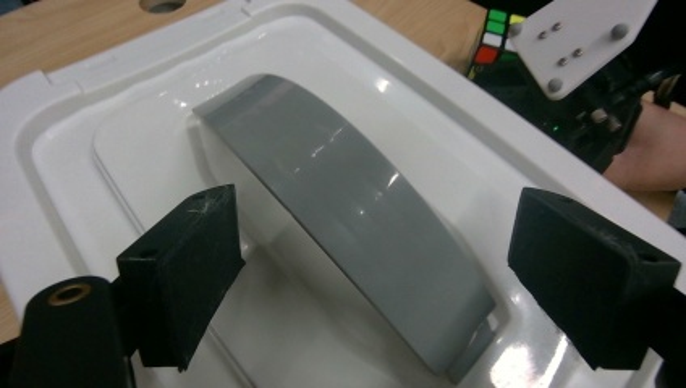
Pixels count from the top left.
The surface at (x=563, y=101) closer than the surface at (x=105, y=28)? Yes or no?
yes
